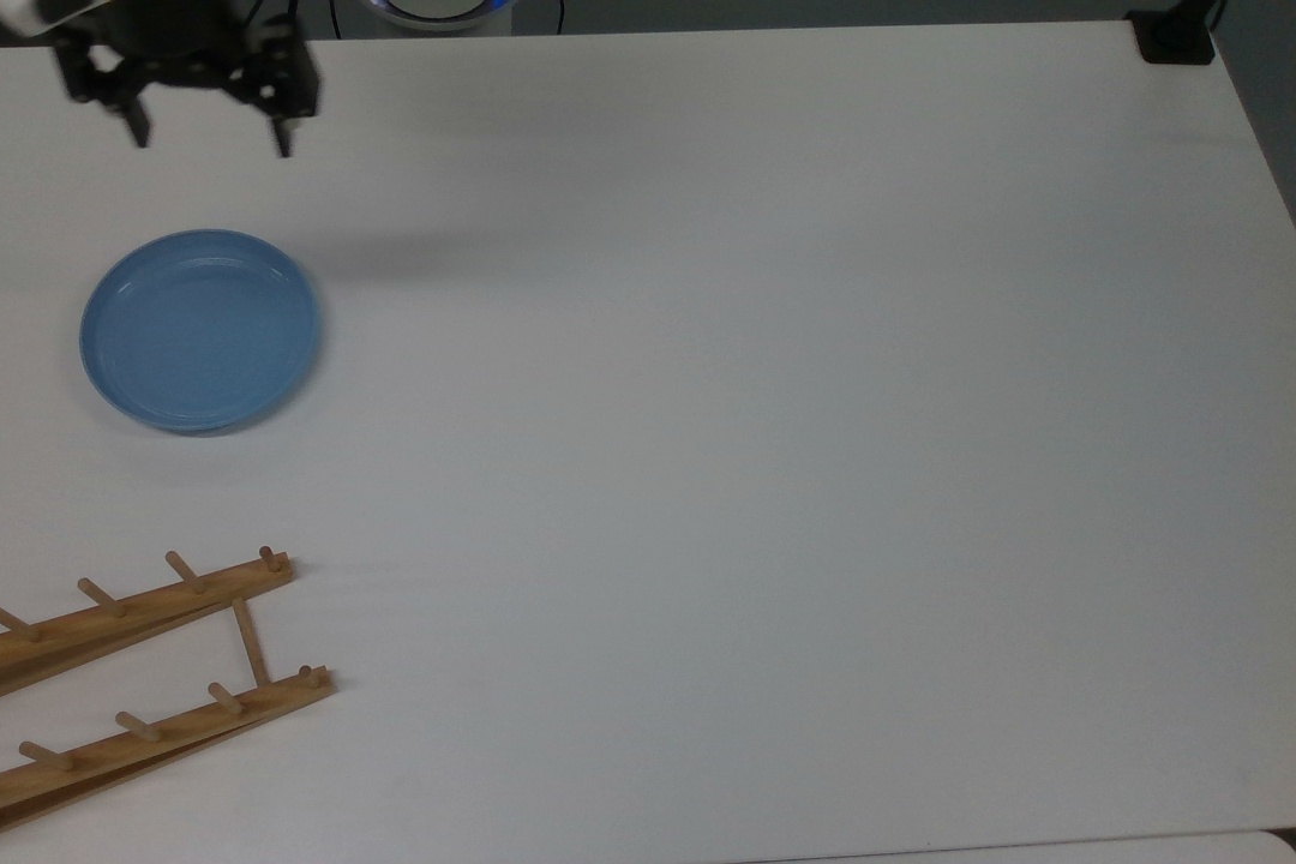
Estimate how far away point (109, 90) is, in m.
0.657
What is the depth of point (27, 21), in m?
0.510
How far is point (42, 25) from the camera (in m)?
0.517
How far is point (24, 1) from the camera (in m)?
0.502
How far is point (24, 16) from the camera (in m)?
0.507
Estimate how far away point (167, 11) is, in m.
0.560
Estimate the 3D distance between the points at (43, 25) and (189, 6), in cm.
7.8
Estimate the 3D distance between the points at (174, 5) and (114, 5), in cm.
3.0
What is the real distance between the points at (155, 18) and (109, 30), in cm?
3.4
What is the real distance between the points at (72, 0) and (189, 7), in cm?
6.5
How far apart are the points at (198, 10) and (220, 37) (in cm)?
3.8
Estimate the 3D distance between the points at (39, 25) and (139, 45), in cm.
7.0
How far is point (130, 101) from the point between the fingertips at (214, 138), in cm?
6.3
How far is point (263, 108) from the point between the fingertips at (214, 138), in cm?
6.7
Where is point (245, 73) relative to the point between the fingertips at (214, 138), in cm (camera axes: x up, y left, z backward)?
2.4, -3.5, 5.6
